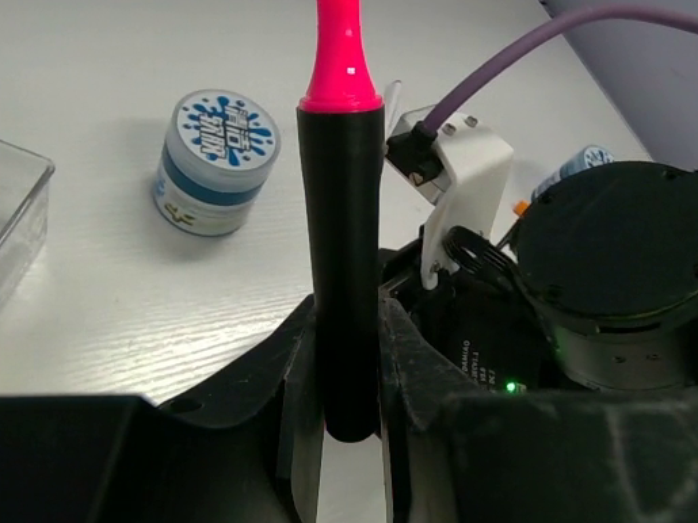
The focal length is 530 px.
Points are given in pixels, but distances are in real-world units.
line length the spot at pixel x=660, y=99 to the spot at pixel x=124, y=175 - 724 mm
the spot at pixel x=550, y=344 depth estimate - 165 mm
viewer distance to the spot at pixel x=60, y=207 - 320 mm
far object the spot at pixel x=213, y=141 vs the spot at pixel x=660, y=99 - the spot at pixel x=660, y=99
